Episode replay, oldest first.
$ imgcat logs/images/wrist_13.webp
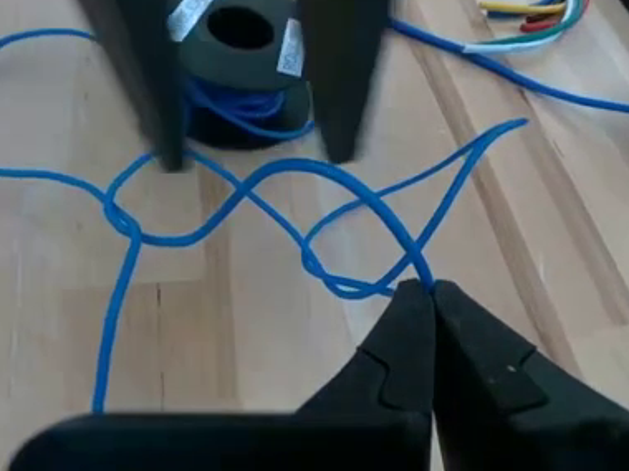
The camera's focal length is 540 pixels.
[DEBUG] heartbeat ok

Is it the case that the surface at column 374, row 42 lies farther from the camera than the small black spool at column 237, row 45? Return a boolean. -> False
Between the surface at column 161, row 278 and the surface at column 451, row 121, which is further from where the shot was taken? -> surface at column 451, row 121
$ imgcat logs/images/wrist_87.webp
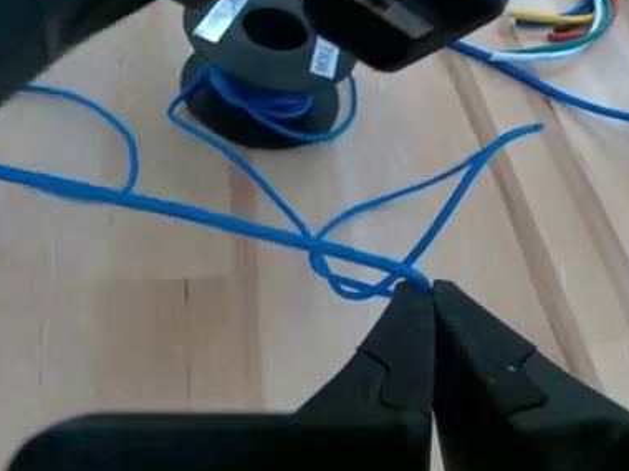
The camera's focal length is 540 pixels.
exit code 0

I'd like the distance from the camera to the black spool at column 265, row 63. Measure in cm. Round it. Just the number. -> 20
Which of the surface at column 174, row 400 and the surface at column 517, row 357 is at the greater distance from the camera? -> surface at column 174, row 400
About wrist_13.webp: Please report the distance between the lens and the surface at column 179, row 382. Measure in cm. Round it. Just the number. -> 16
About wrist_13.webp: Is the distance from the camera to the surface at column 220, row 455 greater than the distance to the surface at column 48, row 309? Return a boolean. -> False
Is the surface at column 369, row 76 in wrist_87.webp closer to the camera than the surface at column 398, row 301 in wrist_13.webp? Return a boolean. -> False
